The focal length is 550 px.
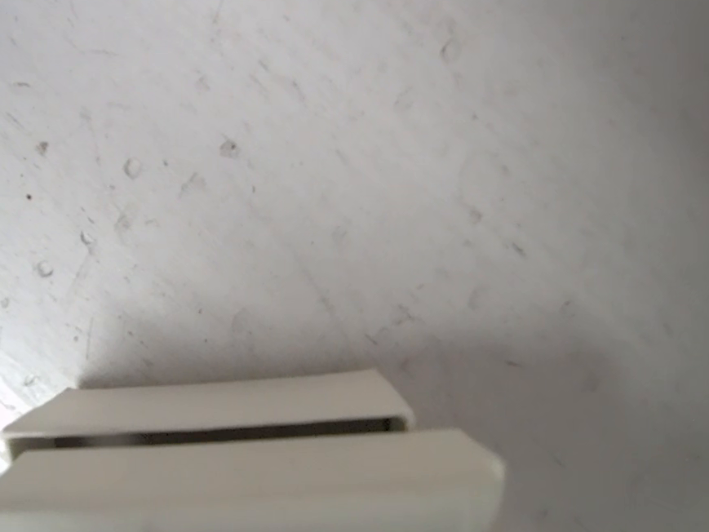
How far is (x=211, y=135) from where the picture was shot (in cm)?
11.7

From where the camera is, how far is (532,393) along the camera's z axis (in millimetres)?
132

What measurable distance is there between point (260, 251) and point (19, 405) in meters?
0.065

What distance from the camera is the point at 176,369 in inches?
4.64

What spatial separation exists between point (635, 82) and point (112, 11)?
0.364 feet

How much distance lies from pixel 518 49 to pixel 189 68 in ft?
0.226

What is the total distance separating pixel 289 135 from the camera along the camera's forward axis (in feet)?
0.394

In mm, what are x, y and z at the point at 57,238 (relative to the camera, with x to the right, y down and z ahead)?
(-65, -6, 112)

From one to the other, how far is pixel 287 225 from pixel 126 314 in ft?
0.133

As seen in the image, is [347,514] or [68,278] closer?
[347,514]

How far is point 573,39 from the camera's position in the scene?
13.1 centimetres

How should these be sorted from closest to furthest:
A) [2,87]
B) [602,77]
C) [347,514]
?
[347,514]
[2,87]
[602,77]

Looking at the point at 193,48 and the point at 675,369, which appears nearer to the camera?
the point at 193,48

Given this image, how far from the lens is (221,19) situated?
0.117 metres

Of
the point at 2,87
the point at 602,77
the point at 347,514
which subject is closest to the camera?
the point at 347,514

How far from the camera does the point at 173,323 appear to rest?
117mm

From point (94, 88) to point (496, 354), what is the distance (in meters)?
0.103

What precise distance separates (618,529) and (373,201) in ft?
0.302

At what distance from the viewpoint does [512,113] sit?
0.422 ft

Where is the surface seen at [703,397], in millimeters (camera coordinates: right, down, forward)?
(77, 29, 139)

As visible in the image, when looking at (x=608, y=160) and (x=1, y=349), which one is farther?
(x=608, y=160)

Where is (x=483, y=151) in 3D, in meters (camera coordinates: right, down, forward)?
(0.026, -0.022, 0.128)

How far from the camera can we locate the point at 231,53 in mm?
117
